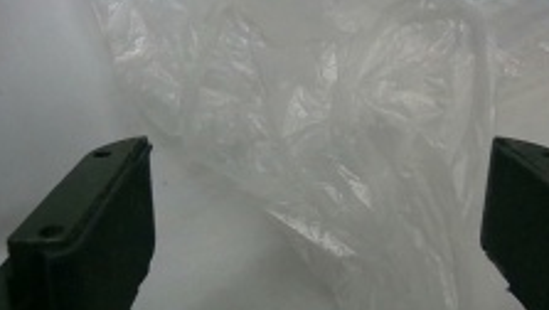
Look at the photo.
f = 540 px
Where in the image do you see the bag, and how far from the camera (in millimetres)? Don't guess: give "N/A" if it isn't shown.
(358, 124), 162 mm
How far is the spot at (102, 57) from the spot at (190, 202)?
about 61 mm
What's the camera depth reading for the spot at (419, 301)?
about 142 mm
